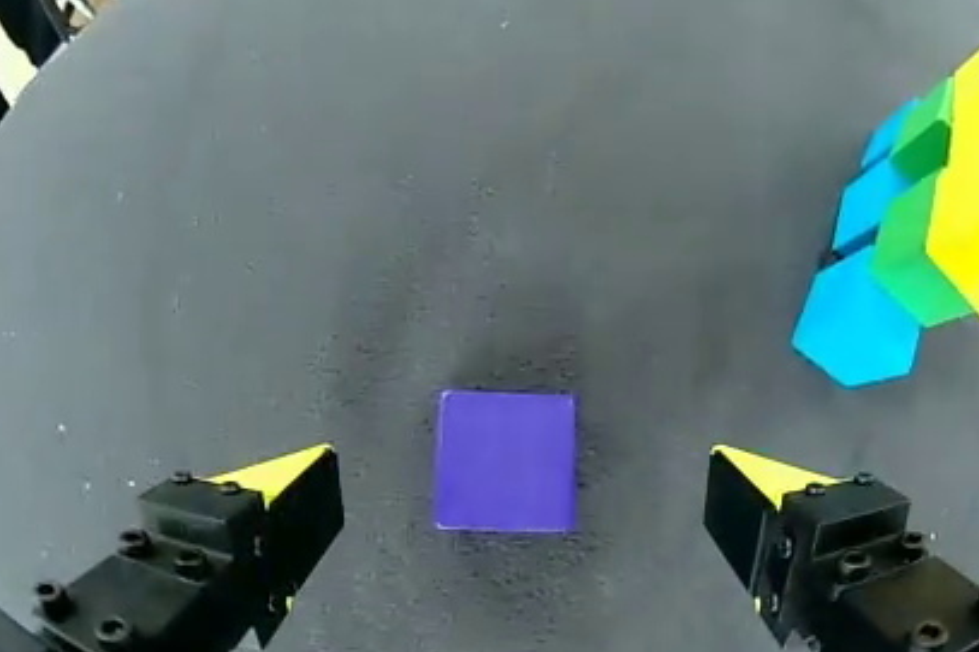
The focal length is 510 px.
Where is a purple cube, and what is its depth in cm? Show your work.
Pixel: (506, 460)
Opposite edges: (436, 461), (576, 461)
Span in the image = 576 - 436 = 140 px
True span: about 2.8 cm
Distance from the camera = focal length * true span / span in the image = 510 * 2.8 / 140 = 10.2 cm
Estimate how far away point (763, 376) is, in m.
0.139
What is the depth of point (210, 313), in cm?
12.6
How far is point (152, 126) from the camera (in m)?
0.141
